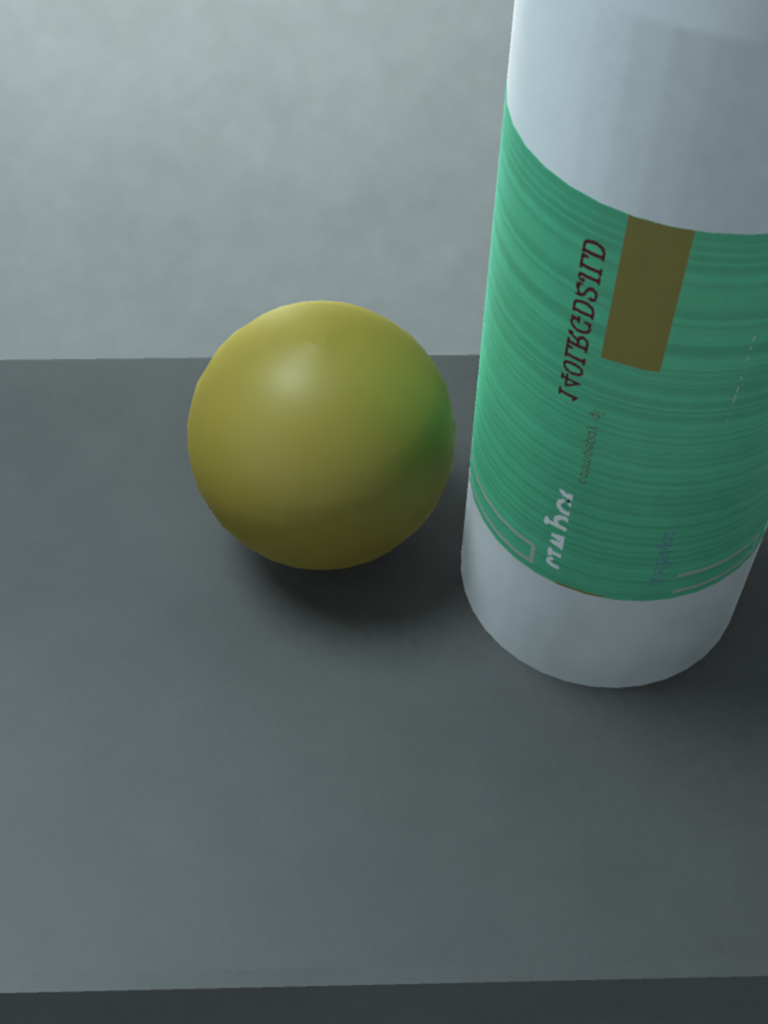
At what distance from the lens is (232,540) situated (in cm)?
36.7

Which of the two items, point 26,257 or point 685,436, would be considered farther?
point 26,257

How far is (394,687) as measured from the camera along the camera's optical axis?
0.34m

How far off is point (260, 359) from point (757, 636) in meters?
0.15

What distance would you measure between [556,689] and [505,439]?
0.263 ft

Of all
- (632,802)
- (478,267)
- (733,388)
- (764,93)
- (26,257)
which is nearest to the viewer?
(764,93)

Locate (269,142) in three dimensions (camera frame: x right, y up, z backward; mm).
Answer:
(-87, 281, -993)

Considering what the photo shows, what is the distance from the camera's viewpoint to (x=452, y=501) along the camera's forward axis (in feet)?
1.24

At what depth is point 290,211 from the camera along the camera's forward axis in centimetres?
104.8

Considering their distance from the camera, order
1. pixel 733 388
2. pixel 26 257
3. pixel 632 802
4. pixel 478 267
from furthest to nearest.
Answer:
pixel 478 267 > pixel 26 257 > pixel 632 802 > pixel 733 388

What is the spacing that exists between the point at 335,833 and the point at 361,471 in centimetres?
8.7

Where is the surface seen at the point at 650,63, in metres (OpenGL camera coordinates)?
(0.041, 0.069, -0.202)

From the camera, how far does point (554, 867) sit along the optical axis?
1.012ft

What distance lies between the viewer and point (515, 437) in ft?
0.94

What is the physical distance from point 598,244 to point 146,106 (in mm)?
789

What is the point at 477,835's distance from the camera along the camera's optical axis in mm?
313

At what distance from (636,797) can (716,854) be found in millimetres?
23

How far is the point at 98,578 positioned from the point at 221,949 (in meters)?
0.11

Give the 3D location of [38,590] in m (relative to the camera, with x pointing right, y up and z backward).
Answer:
(-0.094, -0.021, -0.356)

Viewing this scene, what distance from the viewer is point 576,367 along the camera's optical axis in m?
0.26

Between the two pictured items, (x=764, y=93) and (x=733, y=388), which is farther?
(x=733, y=388)

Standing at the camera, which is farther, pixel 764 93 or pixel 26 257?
pixel 26 257

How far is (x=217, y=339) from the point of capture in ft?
3.75
